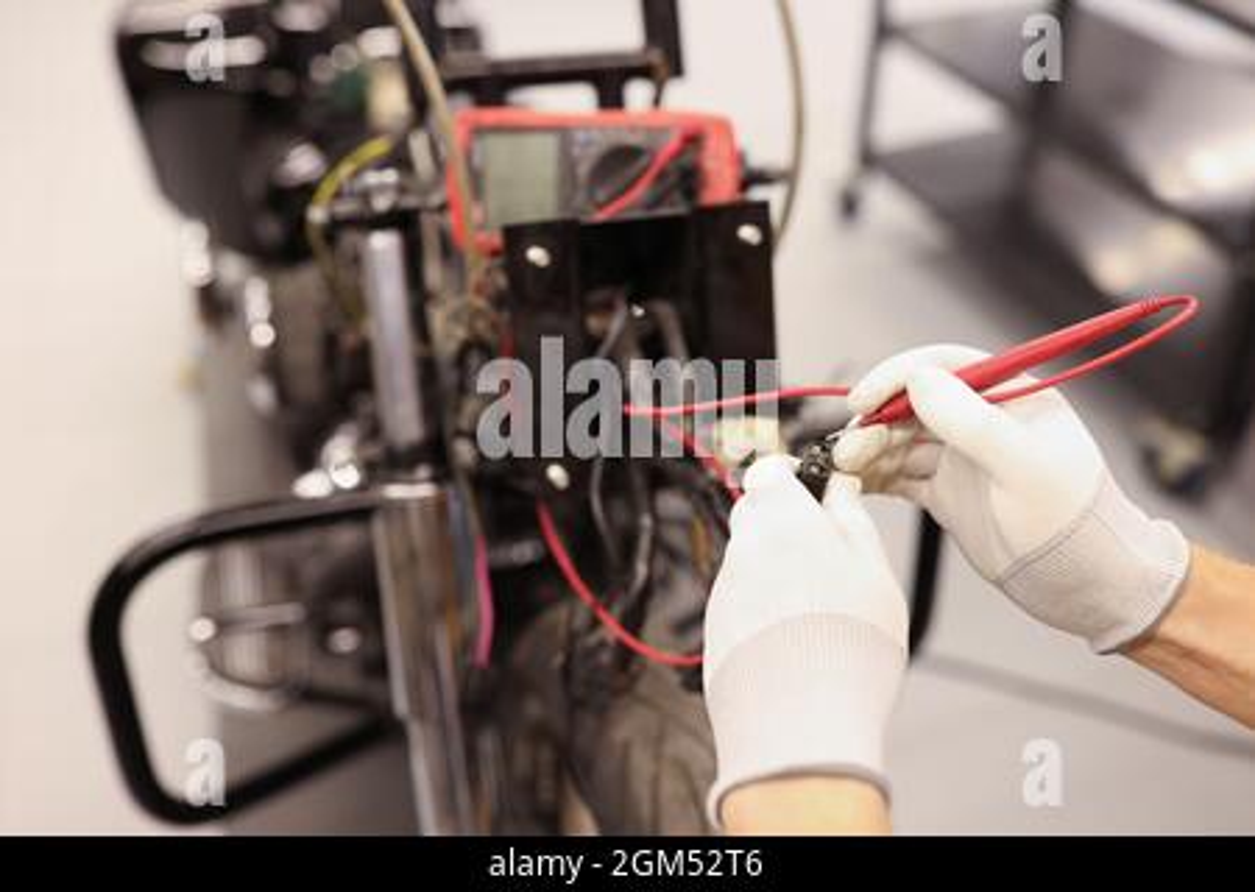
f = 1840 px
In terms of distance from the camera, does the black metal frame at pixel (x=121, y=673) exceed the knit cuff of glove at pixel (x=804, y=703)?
yes
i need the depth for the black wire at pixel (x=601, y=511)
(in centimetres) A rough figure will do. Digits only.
110
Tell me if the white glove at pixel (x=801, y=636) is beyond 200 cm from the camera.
no
